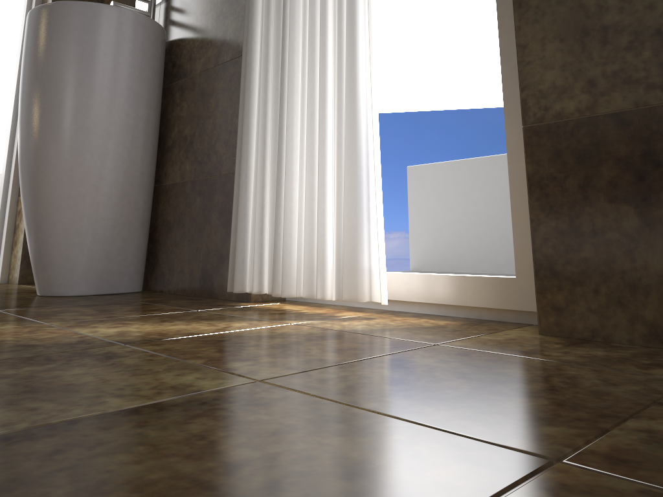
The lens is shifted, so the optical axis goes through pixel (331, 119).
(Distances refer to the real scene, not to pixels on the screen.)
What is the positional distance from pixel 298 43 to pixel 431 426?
112 cm

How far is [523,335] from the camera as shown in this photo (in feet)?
3.04

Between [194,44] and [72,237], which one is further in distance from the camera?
[194,44]

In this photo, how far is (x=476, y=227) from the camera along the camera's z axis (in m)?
3.91

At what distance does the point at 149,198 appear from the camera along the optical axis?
186 centimetres

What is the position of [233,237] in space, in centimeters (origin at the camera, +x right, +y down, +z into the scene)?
(-26, 31, 149)

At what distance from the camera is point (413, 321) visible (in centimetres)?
111

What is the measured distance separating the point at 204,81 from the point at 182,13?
1.12 feet

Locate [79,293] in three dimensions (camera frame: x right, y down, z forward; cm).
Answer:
(-76, 53, 169)

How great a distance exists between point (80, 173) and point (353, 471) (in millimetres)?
1527

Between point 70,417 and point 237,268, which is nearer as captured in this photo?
point 70,417

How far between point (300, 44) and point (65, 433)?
113cm

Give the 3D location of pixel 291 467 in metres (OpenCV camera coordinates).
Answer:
(-0.03, 0.23, 0.37)

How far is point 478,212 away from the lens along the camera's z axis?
3.92 metres

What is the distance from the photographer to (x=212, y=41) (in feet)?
6.05

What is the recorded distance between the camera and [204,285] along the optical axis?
1.65m

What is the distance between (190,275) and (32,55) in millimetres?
848

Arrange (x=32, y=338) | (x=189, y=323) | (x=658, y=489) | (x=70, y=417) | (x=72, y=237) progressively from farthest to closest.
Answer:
(x=72, y=237)
(x=189, y=323)
(x=32, y=338)
(x=70, y=417)
(x=658, y=489)

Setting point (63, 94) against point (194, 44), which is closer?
point (63, 94)

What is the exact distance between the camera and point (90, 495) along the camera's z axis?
329mm

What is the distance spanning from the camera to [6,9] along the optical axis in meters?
2.77

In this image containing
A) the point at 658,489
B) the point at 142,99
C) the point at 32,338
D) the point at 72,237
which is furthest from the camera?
the point at 142,99

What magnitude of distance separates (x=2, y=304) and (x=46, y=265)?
9.1 inches
